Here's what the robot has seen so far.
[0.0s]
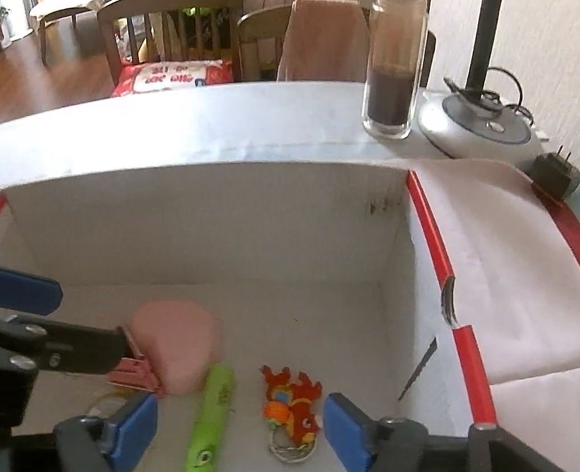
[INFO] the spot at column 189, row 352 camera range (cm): 25.3
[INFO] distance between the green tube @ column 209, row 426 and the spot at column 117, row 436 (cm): 15.3
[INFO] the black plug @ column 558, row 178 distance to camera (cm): 41.8
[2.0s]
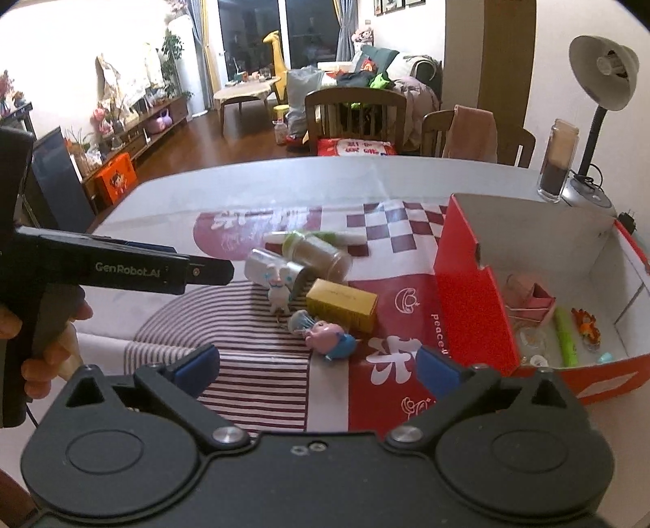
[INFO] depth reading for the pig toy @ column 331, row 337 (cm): 27.6
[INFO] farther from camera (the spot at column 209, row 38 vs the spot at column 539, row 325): spot at column 209, row 38
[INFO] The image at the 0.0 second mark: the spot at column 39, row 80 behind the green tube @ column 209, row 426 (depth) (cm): 232.4
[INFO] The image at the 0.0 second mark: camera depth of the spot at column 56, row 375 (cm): 25.1
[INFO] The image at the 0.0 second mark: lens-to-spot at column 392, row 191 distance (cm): 26.7
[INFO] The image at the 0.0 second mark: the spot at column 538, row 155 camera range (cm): 46.8
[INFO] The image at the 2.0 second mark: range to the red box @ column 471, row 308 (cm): 23.3
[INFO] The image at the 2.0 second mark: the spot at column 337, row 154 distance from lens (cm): 108.6
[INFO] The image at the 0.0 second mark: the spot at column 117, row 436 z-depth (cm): 8.5
